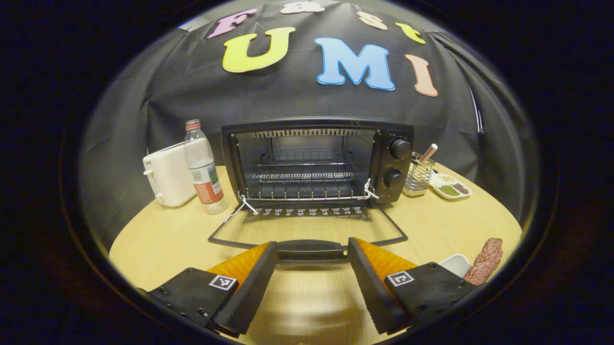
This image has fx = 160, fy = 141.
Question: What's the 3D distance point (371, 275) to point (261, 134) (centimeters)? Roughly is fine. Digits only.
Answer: 25

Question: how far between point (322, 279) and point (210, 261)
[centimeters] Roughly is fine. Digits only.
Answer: 18

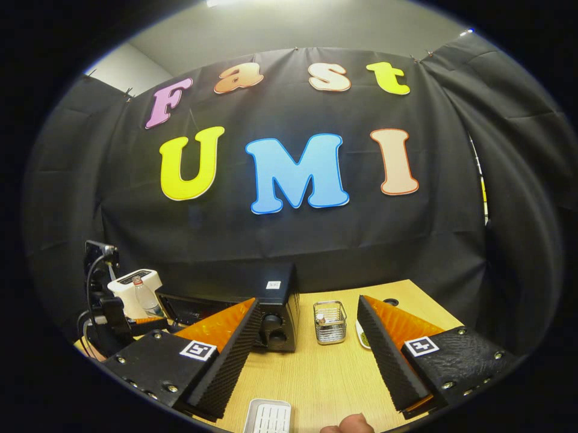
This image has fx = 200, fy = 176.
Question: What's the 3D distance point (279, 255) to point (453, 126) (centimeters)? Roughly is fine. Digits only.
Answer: 96

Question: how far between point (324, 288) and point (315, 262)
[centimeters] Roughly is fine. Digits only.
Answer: 12

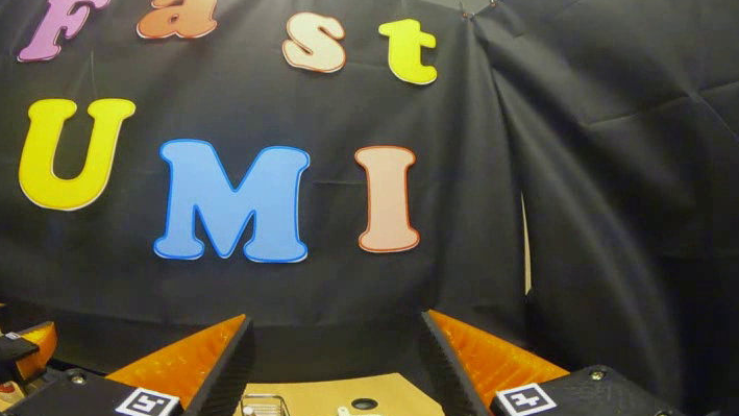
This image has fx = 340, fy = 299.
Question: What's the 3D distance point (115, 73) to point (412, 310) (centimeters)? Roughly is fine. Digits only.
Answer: 101

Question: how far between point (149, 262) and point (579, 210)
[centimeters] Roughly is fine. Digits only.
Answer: 101

